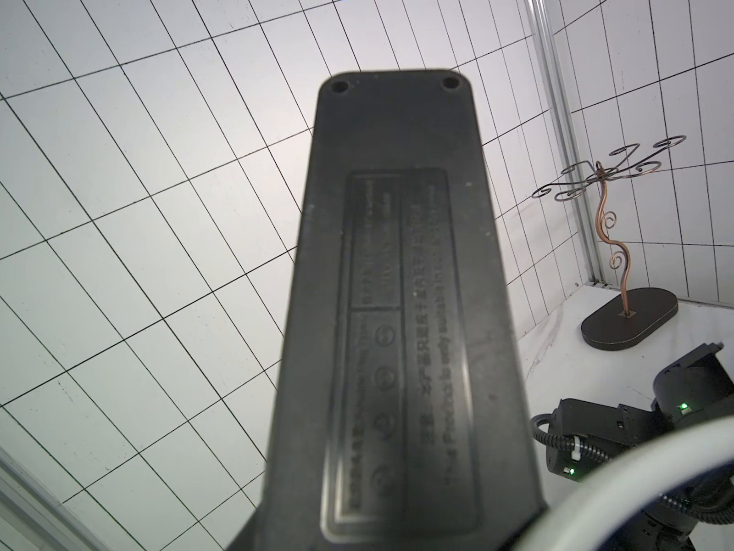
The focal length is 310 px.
Query: I want to know how far the spot at x=720, y=514 is from the spot at x=440, y=183. Report lengths in centimeters.
Result: 31.2cm
Query: ok so the spot at x=440, y=183 and the spot at x=720, y=514, which one is further away from the camera in this shot
Result: the spot at x=720, y=514
Query: the depth at the spot at x=707, y=282, in centimeters?
Result: 60.4cm
Query: Compute the norm of the vector from the spot at x=343, y=174 to the spot at x=523, y=80. Report lengths in centimeters.
Result: 81.8cm
Query: ok so the spot at x=156, y=103 and the spot at x=553, y=322, which one is further away from the camera in this shot
Result: the spot at x=553, y=322
Query: Verify: the spot at x=343, y=174 has smaller depth from the camera than the spot at x=523, y=80.
Result: yes
